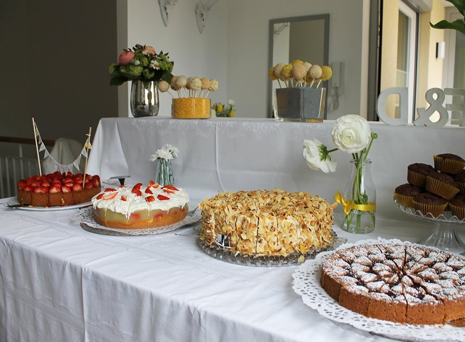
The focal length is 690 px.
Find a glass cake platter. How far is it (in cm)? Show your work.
Pixel: (267, 258)
Edges: (205, 252), (346, 240)
Apparent span = √((346 - 205)² + (252 - 240)²) = 142 px
Real span ≈ 29.5 cm
Distance from the camera = focal length · real span / apparent span = 690 · 29.5 / 142 = 143.3 cm
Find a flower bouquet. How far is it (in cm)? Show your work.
Pixel: (360, 176)
Edges: (337, 118), (363, 232)
Apparent span = √((363 - 337)² + (232 - 118)²) = 117 px
Real span ≈ 27.8 cm
Distance from the camera = focal length · real span / apparent span = 690 · 27.8 / 117 = 163.9 cm
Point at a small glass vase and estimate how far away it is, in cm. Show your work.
Pixel: (360, 200)
Edges: (359, 233), (361, 160)
Apparent span = √((361 - 359)² + (233 - 160)²) = 73 px
Real span ≈ 17.4 cm
Distance from the camera = focal length · real span / apparent span = 690 · 17.4 / 73 = 164.5 cm
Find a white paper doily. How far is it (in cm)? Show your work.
Pixel: (104, 230)
Edges: (71, 218), (197, 221)
Apparent span = √((197 - 71)² + (221 - 218)²) = 126 px
Real span ≈ 30.7 cm
Distance from the camera = focal length · real span / apparent span = 690 · 30.7 / 126 = 168.1 cm
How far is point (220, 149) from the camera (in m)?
2.05
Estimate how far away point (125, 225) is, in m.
1.63
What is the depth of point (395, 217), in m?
1.75
